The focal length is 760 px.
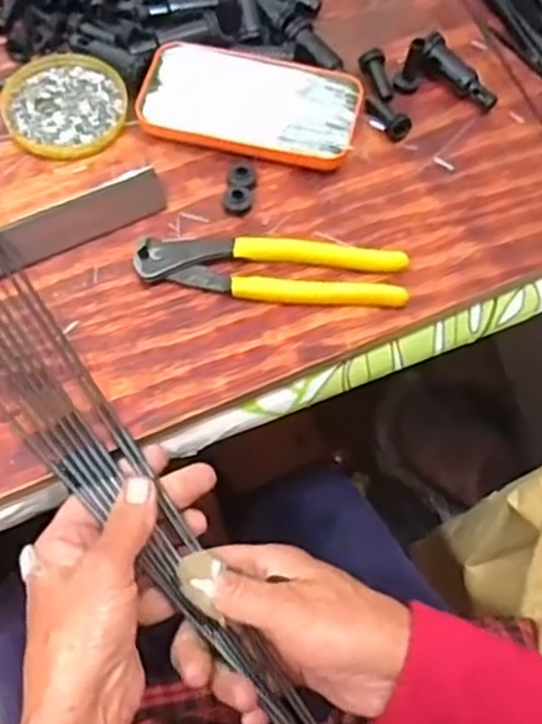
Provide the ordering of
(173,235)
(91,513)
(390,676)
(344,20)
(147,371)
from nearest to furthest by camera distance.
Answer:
(390,676) < (91,513) < (147,371) < (173,235) < (344,20)

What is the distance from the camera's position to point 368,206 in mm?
512

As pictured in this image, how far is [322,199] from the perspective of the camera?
0.512 metres

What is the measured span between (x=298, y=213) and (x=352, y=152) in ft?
0.197

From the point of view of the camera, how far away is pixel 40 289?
0.468 metres

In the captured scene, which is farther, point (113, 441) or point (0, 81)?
point (0, 81)

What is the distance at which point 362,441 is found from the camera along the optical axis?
4.081 ft

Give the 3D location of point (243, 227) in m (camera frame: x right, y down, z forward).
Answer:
(-0.018, -0.086, 0.498)

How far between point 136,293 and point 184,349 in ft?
0.162

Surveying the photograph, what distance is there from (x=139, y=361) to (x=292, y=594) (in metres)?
0.169

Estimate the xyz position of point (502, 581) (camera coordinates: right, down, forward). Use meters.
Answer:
(0.223, 0.213, 0.738)

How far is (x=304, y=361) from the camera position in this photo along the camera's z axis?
0.457 meters

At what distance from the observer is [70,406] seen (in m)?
0.426

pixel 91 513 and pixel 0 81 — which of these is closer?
pixel 91 513

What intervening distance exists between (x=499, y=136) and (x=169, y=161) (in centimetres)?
23.0

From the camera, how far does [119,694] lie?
1.121 feet

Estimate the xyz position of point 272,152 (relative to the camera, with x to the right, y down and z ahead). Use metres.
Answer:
(0.001, -0.139, 0.519)

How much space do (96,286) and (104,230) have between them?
0.043 meters

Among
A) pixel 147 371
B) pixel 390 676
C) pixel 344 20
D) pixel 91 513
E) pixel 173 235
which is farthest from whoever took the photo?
pixel 344 20

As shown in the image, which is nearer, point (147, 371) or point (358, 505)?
point (147, 371)

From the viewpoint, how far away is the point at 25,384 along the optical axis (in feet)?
1.399

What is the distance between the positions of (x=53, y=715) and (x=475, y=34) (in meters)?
0.537

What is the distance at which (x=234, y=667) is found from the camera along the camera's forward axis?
1.236ft
